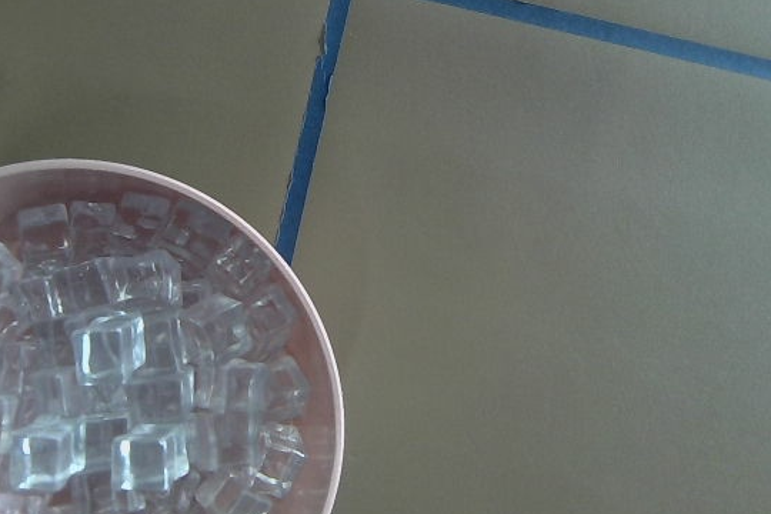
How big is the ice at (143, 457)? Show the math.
Real size ≈ 3.1 cm
Edge pixels: (113, 457), (186, 457)
Size in the image = 186 - 113 = 73 px
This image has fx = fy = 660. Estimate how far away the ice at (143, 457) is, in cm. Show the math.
Depth = focal length · real size / size in the image = 660 · 3.1 / 73 = 28.0 cm
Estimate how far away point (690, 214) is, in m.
0.345
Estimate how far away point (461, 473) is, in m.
0.347
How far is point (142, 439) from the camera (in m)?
0.284
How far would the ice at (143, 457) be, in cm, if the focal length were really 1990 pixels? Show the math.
Depth = focal length · real size / size in the image = 1990 · 3.1 / 73 = 84.5 cm
